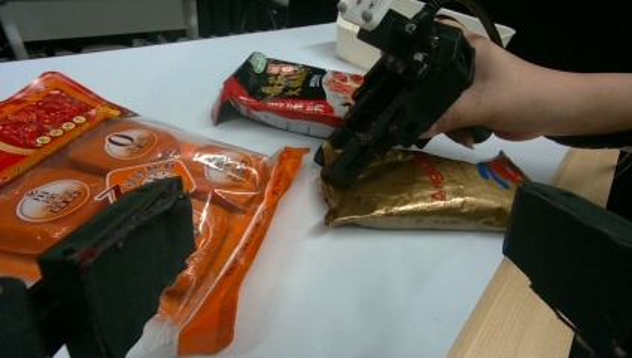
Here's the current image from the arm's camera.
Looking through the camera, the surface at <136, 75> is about 14.9 inches away.
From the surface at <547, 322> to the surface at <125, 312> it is 9.6 inches.
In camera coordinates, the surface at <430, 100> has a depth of 8.3 inches.
